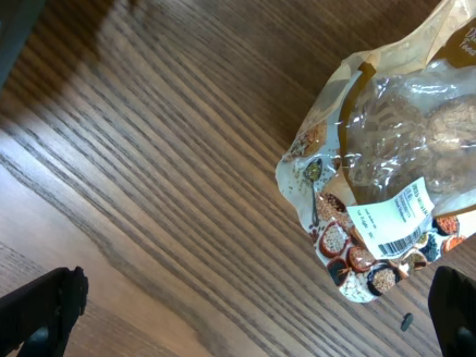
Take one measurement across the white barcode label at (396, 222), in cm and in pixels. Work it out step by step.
Physical size ≈ 3.7 cm
Endpoints: (362, 236), (431, 208)
Size in pixels = √((431 − 362)² + (236 − 208)²) = 74 px
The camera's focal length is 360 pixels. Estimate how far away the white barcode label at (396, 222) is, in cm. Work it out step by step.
Distance from the camera = focal length × physical size / size in pixels = 360 × 3.7 / 74 = 18.0 cm
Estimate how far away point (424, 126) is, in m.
0.15
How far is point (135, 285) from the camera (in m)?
0.21
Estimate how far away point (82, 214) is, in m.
0.20
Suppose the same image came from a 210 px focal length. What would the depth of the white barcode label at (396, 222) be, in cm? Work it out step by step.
Distance from the camera = focal length × physical size / size in pixels = 210 × 3.7 / 74 = 10.5 cm
